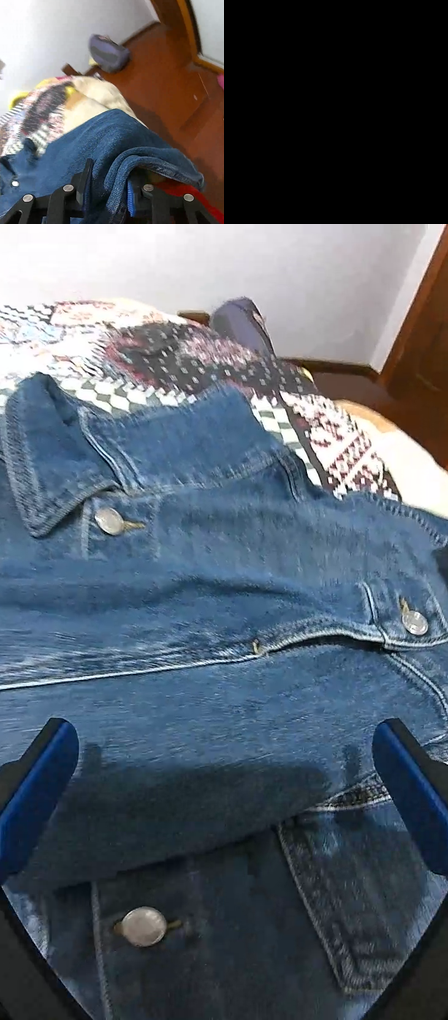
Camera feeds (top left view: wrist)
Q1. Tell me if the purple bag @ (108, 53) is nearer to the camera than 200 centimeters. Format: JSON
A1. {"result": true}

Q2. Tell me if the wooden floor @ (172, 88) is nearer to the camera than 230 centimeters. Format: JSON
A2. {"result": true}

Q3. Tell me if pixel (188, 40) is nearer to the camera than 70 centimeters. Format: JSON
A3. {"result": false}

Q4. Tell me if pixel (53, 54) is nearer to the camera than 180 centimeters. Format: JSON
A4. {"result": true}

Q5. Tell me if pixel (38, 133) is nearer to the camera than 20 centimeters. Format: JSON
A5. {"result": false}

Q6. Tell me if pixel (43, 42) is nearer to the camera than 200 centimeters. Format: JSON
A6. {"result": true}

